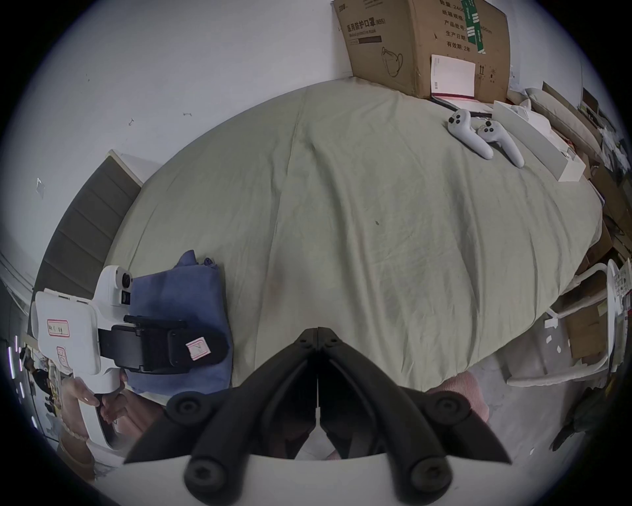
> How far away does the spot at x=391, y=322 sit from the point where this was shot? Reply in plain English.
The spot at x=391, y=322 sits 149 mm from the camera.
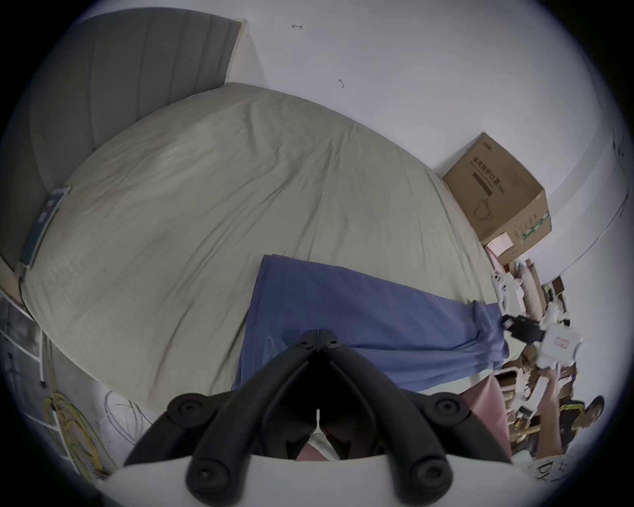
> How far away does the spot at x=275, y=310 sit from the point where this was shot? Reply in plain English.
The spot at x=275, y=310 sits 187 mm from the camera.
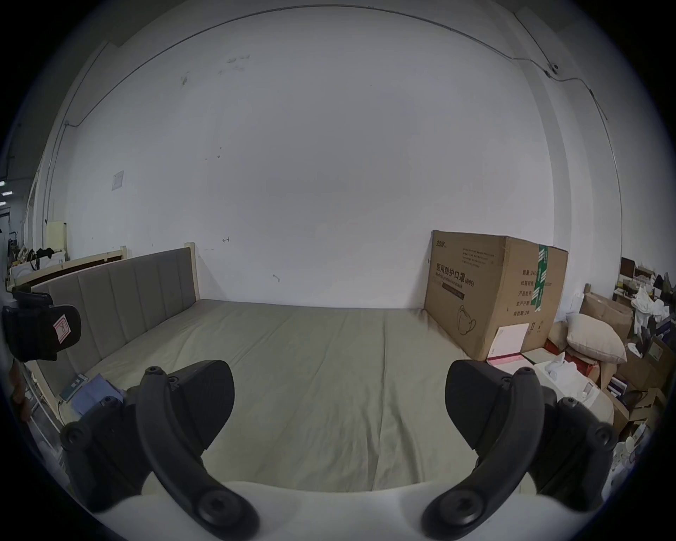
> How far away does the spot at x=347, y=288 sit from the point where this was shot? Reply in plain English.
The spot at x=347, y=288 sits 1175 mm from the camera.
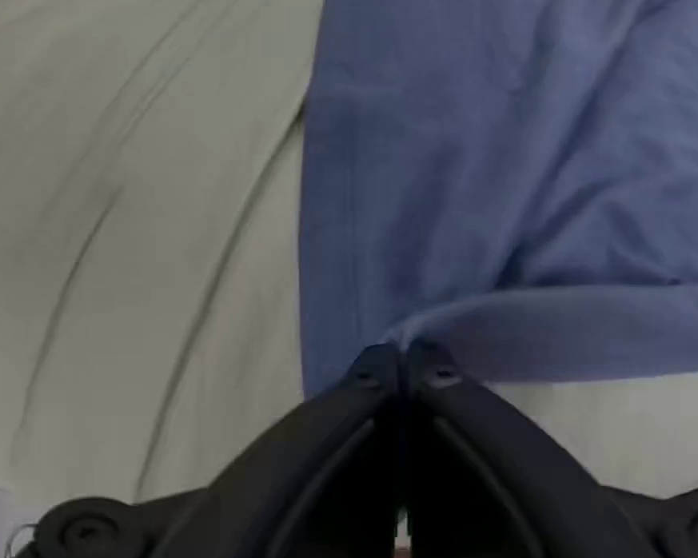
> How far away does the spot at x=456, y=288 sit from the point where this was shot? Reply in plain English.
The spot at x=456, y=288 sits 160 mm from the camera.
